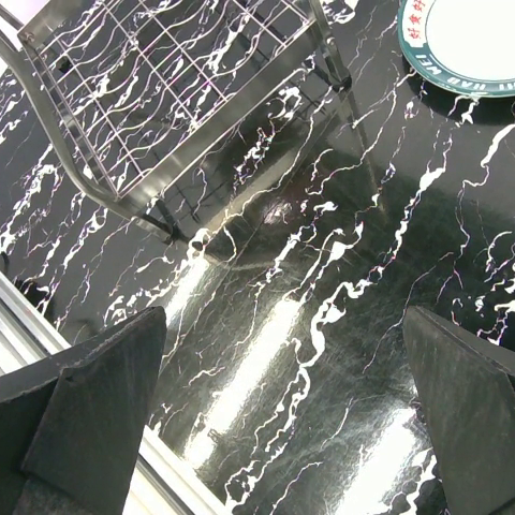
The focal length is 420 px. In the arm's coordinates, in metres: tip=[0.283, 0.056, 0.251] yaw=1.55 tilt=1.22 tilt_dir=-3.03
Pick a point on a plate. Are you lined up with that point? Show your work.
Plate: at (473, 47)
Where the gripper would land if lowered vertically: (376, 367)
Gap right in the picture ≈ 0.119 m
Gap up in the picture ≈ 0.300 m
Picture right, in the arm's axes = (cos(yaw), sin(yaw)) = (cos(1.55), sin(1.55)) = (0.021, 1.000)
Picture up, in the arm's axes = (-sin(yaw), cos(yaw)) = (-1.000, 0.021)
Move = gap right × picture right + gap up × picture up = 0.119 × (0.021, 1.000) + 0.300 × (-1.000, 0.021) = (-0.298, 0.125) m
New position = tip + move = (0.283, 0.056) + (-0.298, 0.125) = (-0.015, 0.181) m
Distance to move = √((-0.298)² + 0.125²) = 0.323 m
Lined up (within 0.02 m)? 0.323 ≥ 0.02, so no
